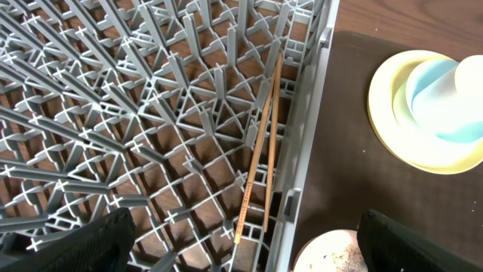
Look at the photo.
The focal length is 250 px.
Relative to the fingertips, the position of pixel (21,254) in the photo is lower.
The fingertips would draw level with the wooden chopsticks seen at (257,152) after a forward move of 20.3 centimetres.
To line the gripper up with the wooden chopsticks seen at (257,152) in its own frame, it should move 1.9 centimetres right and 8.5 centimetres down.
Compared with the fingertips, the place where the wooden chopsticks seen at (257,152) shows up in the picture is higher.
